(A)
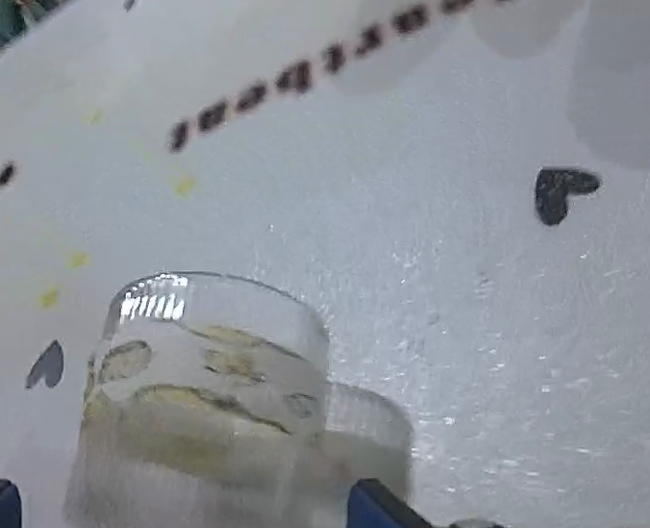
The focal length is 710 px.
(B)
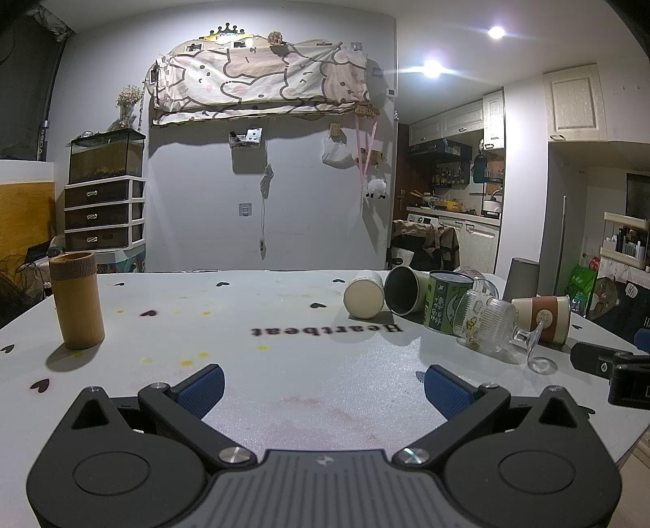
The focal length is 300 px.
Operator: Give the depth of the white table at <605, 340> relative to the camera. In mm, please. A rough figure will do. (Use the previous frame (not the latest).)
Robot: 198 millimeters.
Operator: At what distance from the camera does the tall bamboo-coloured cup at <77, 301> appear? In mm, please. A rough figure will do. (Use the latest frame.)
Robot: 285 millimeters.
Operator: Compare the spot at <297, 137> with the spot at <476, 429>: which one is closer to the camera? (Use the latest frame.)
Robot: The spot at <476, 429>.
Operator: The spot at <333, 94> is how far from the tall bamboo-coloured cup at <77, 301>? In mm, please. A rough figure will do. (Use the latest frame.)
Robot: 1229 millimeters.
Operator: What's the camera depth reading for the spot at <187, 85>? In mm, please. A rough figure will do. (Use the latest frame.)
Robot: 959 millimeters.
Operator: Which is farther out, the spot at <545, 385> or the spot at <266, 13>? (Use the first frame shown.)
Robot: The spot at <266, 13>.
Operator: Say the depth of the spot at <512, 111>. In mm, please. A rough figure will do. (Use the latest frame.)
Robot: 1512 millimeters.
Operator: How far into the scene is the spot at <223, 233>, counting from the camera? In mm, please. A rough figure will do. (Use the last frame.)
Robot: 1232 millimeters.
